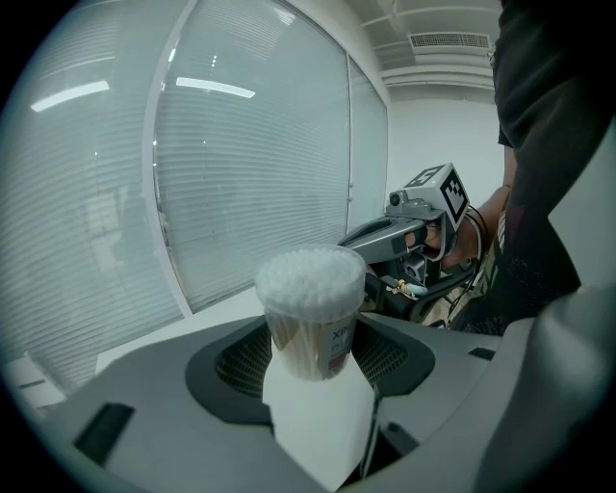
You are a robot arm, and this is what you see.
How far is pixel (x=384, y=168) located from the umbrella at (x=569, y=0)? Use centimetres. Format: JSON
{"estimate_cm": null}
What's the z-distance of the cotton swab container from the camera? Use centimetres. Format: JSON
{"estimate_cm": 5.3}
